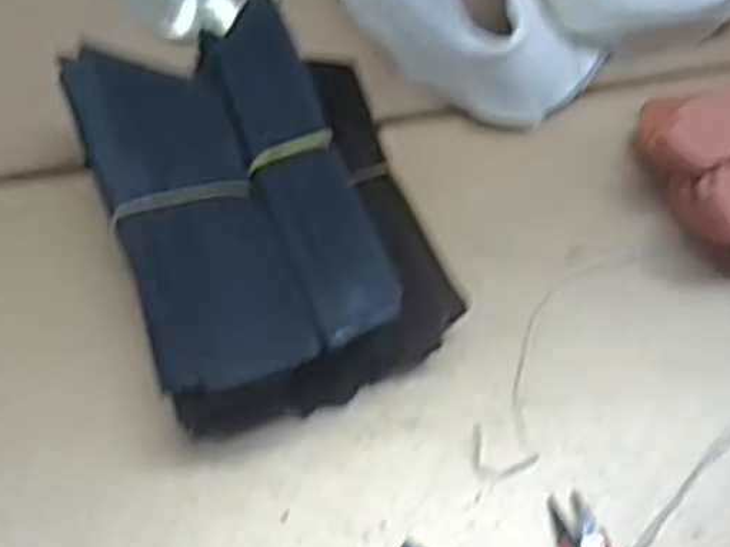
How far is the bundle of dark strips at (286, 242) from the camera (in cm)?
50.7
